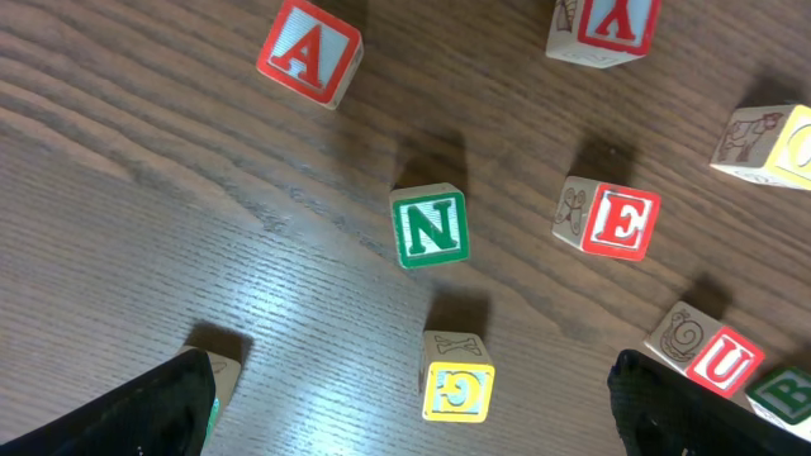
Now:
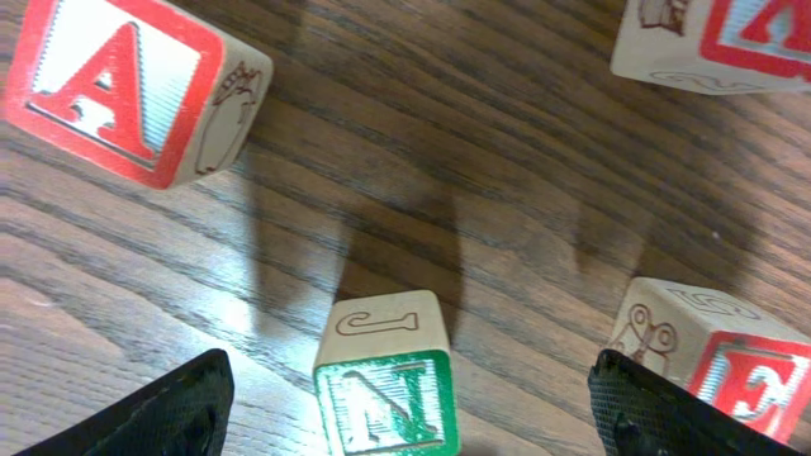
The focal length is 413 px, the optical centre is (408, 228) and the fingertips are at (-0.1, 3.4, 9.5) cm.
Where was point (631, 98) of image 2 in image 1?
[558, 70]
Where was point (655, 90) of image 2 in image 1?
[571, 65]
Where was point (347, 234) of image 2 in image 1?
[401, 150]
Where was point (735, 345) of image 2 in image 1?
[613, 192]
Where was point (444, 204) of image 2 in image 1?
[455, 132]
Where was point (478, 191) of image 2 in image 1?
[474, 124]
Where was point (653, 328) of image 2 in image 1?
[575, 197]
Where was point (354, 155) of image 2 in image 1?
[404, 102]
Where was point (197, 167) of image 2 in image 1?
[335, 98]
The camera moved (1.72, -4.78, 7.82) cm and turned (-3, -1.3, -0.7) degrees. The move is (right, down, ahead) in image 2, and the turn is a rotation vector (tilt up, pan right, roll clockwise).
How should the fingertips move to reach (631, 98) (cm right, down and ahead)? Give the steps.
In image 1: (558, 70)
Lens distortion: small
Corrected for the turn = (558, 70) rotated by (3, 1.3, 0.7) degrees = (574, 45)
Parallax in x = 574 - 631 = -57 px
Pixels from centre = 574 - 408 = 166 px
Depth = (focal length * move right - pixels from centre * move ahead) / parallax = (413 * 1.72 - 166 * 7.82) / (-57) = (710.36 - 1298.12) / (-57) = -587.76 / (-57) = 10.3 cm
Right of the camera = (x - centre x) * depth / focal length = (631 - 408) * 10.3 / 413 = 5.6 cm
Down from the camera = (y - centre y) * depth / focal length = (98 - 228) * 10.3 / 413 = -3.2 cm
Offset = (right, down, depth) - fingertips = (5.6, -3.2, 10.3) - (-0.1, 3.4, 9.5) = (5.7, -6.6, 0.8) cm
Between the fingers? no
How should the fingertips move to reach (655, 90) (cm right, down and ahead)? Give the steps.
In image 1: (571, 65)
Lens distortion: small
Corrected for the turn = (571, 65) rotated by (3, 1.3, 0.7) degrees = (588, 40)
Parallax in x = 588 - 655 = -67 px
Pixels from centre = 588 - 408 = 180 px
Depth = (focal length * move right - pixels from centre * move ahead) / parallax = (413 * 1.72 - 180 * 7.82) / (-67) = (710.36 - 1407.6) / (-67) = -697.24 / (-67) = 10.4 cm
Right of the camera = (x - centre x) * depth / focal length = (655 - 408) * 10.4 / 413 = 6.2 cm
Down from the camera = (y - centre y) * depth / focal length = (90 - 228) * 10.4 / 413 = -3.5 cm
Offset = (right, down, depth) - fingertips = (6.2, -3.5, 10.4) - (-0.1, 3.4, 9.5) = (6.3, -6.9, 0.9) cm
Between the fingers? no
